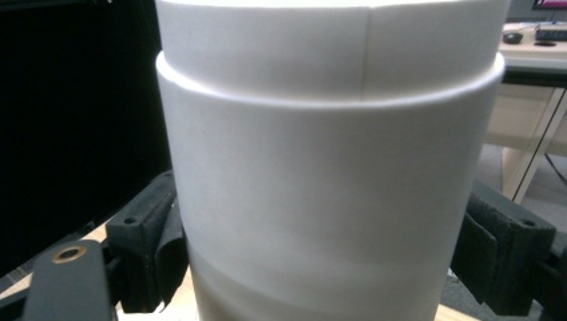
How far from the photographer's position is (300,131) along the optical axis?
0.136 ft

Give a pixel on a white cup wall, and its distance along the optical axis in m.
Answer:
(328,201), 0.046 m

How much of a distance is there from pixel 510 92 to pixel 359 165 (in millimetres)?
1492

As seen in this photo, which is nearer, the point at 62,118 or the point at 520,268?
the point at 520,268

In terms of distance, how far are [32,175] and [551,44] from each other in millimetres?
1775

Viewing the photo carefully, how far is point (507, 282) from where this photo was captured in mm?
67

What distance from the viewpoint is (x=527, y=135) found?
1231 millimetres

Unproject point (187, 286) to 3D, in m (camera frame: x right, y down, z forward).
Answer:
(-0.156, 0.208, 0.475)

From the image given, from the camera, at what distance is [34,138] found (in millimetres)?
676

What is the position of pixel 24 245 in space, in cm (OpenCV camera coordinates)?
(-60.6, 20.0, 67.8)

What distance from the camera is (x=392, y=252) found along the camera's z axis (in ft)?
0.174

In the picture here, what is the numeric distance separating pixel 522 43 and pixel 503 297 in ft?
5.108

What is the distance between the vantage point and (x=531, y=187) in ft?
5.348

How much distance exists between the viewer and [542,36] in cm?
121.1

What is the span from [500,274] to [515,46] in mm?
1510

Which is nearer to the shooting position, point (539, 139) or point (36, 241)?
point (36, 241)

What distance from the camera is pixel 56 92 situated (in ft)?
2.295

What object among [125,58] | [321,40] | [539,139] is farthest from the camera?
[539,139]
